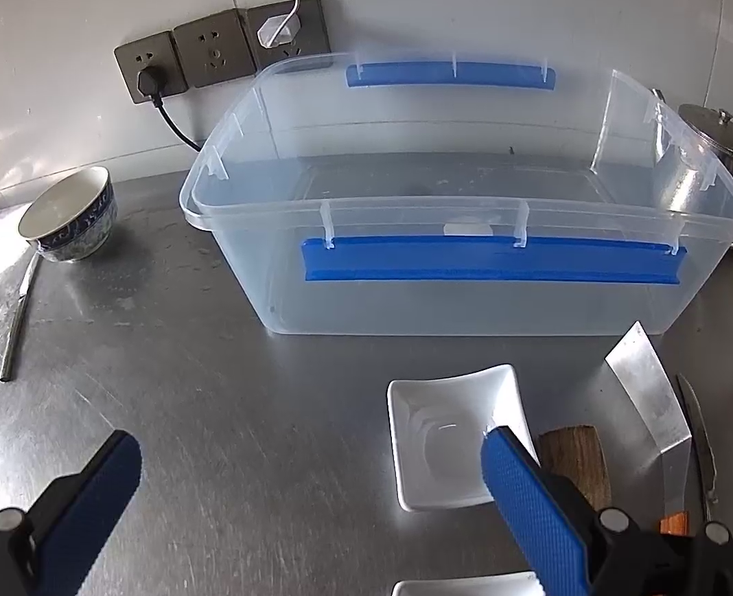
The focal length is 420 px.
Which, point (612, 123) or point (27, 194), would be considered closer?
point (612, 123)

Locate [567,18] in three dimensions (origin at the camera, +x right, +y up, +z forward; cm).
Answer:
(23.3, 30.7, 35.3)

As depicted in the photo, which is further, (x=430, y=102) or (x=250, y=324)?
(x=430, y=102)

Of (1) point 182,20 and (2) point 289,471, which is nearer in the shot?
(2) point 289,471

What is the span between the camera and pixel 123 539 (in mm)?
230

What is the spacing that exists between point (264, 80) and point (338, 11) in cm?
11.4

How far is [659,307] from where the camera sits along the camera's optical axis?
278 millimetres

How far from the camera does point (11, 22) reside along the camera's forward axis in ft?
1.100

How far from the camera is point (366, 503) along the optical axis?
0.816 ft

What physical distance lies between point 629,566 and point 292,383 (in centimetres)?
27.6

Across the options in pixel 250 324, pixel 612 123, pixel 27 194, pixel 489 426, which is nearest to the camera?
pixel 489 426

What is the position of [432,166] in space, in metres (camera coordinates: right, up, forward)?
(0.080, 0.156, 0.483)

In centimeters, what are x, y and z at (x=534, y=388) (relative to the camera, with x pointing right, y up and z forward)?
(12.6, -6.5, 29.1)

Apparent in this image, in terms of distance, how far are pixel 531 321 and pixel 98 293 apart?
0.424 meters

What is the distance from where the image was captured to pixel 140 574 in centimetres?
21.4

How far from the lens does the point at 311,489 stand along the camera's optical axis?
0.844 feet

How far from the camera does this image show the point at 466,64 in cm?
40.9

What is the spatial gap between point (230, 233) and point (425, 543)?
0.228 meters

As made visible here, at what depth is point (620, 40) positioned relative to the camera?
35.6cm

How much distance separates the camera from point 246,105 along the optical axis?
1.146ft

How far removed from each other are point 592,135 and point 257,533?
551 mm

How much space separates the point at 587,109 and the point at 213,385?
510 mm

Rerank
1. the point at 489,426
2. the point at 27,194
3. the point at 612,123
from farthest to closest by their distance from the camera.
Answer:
the point at 27,194 → the point at 612,123 → the point at 489,426
